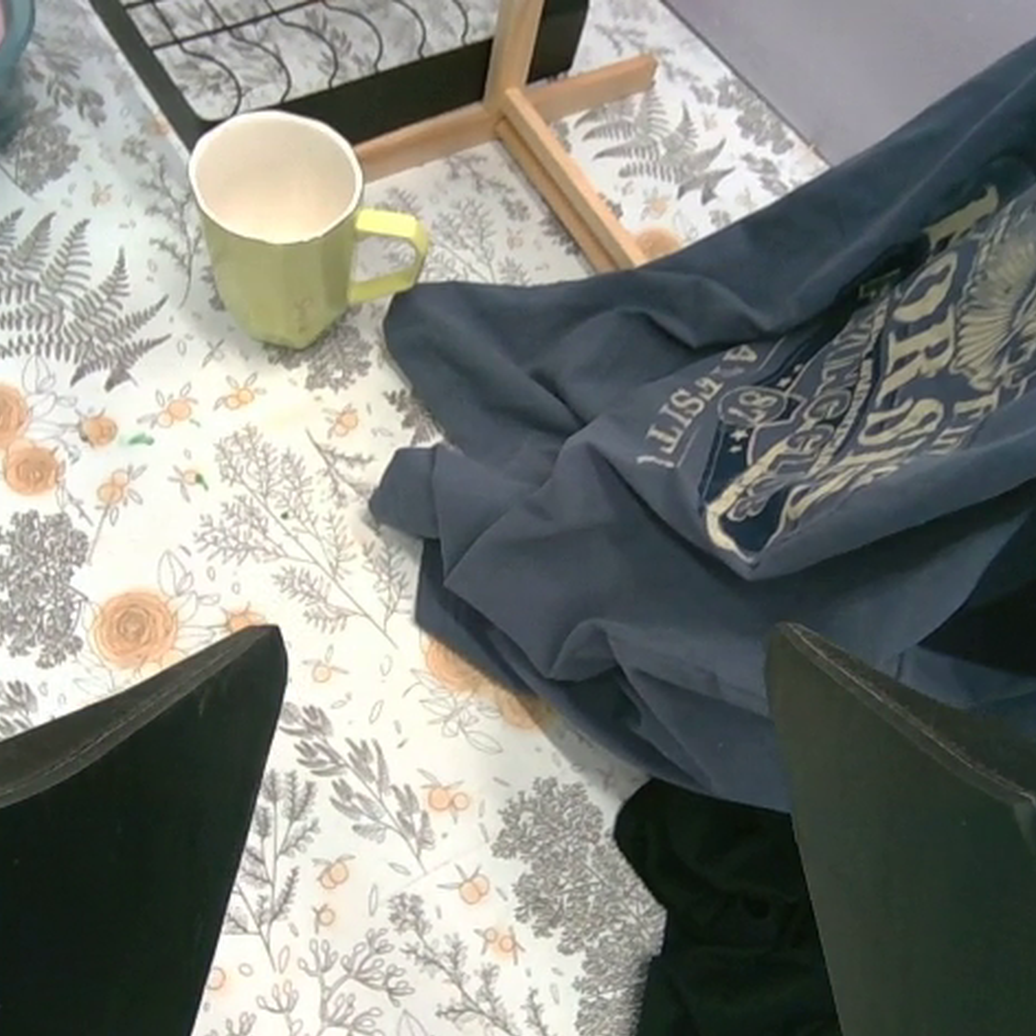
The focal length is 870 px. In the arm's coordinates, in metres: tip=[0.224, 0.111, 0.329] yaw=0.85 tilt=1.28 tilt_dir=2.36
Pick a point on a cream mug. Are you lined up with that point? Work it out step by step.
Cream mug: pixel (277, 176)
Spot straight below the gripper: (400, 817)
Offset right in the image ≈ -0.089 m
Offset up in the image ≈ 0.304 m
Image right, in the arm's axes = (cos(yaw), sin(yaw)) = (cos(0.85), sin(0.85)) = (0.660, 0.751)
Image up, in the arm's axes = (-sin(yaw), cos(yaw)) = (-0.751, 0.660)
Move = offset right × image right + offset up × image up = -0.089 × (0.660, 0.751) + 0.304 × (-0.751, 0.660) = (-0.287, 0.134) m
Goal = tip + move = (0.224, 0.111) + (-0.287, 0.134) = (-0.063, 0.245) m
Length of the move = √((-0.287)² + 0.134²) = 0.317 m
Lined up (within 0.02 m)? 0.317 ≥ 0.02, so no
